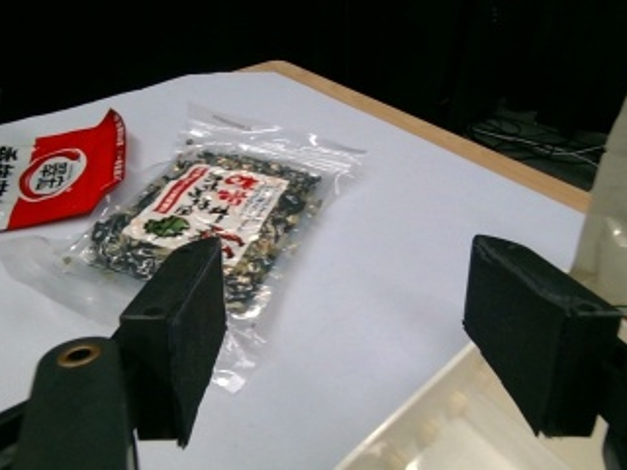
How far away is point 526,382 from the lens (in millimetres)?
79

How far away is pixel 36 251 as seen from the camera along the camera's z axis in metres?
0.295

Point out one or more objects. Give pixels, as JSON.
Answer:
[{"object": "clear bag", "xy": [198, 210]}]

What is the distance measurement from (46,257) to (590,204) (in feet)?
1.164

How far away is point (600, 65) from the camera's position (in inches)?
69.03

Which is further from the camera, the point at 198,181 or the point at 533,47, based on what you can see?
the point at 533,47

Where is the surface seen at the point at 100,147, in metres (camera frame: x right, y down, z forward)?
(-0.219, -0.090, 0.433)

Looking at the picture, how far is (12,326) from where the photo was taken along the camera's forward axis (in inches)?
11.23

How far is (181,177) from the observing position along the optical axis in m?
0.396

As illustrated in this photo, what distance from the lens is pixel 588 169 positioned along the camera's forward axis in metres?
1.732

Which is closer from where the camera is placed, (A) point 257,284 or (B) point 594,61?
(A) point 257,284

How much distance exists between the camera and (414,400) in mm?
197

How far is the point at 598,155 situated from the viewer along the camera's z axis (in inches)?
70.50

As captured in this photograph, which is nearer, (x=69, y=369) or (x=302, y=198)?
(x=69, y=369)

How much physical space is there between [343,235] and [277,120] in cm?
22.5

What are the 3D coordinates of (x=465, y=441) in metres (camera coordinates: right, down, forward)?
(0.083, 0.113, 0.232)

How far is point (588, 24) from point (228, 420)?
6.881 feet

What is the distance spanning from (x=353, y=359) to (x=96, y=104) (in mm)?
475
